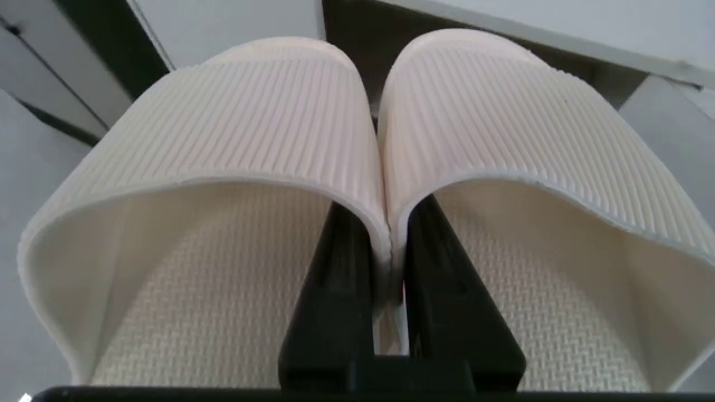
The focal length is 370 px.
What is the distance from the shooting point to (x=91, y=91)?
0.70m

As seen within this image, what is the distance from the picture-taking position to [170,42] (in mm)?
462

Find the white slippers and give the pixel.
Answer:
(268, 123)
